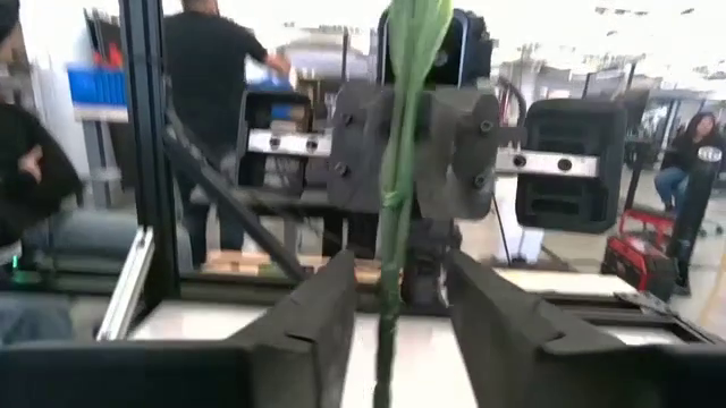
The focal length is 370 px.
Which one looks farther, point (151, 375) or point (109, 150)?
point (109, 150)

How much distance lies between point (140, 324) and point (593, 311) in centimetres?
63.7

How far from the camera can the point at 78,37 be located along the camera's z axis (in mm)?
2944

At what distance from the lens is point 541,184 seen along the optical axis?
0.611ft

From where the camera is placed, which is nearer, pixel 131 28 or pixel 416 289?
pixel 131 28

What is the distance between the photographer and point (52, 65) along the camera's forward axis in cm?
277.9

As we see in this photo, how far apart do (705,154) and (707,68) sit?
1639 millimetres

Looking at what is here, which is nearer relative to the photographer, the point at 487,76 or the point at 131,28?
the point at 487,76

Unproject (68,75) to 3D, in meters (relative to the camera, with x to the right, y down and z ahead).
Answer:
(-1.546, -0.680, 1.879)

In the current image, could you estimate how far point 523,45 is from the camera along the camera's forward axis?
4152 millimetres

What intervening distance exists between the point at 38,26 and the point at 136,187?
11.039 ft

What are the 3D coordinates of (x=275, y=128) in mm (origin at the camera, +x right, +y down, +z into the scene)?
(-50, -42, 199)

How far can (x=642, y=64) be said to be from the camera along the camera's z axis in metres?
3.825

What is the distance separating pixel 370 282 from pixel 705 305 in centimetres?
303.3

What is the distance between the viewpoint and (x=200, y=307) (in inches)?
19.89

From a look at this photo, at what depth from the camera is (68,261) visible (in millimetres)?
561

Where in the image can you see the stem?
(388, 228)

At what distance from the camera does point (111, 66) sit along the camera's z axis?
1.940 m
